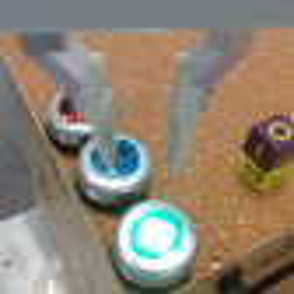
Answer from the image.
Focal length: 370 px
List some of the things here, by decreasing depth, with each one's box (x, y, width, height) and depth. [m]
1. yellow letter cube: [238, 154, 52, 38]; 0.356 m
2. purple letter cube: [245, 116, 49, 56]; 0.320 m

